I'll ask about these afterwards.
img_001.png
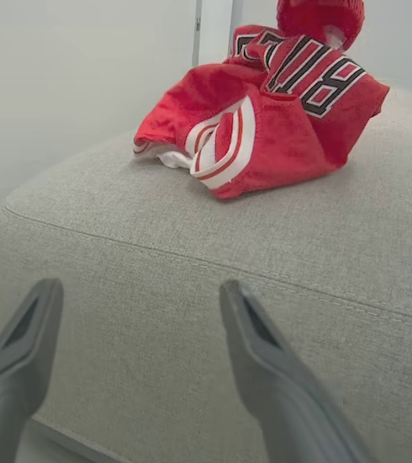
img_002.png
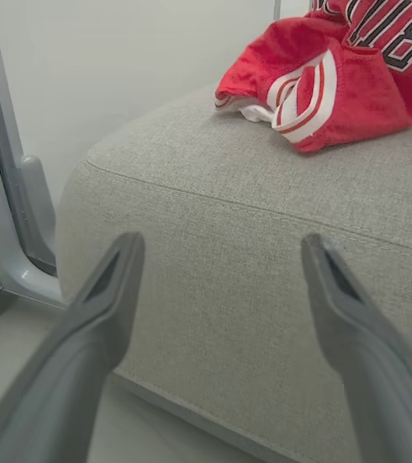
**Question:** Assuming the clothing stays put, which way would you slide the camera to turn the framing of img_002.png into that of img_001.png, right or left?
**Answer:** right

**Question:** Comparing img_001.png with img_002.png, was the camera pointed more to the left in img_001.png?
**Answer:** no

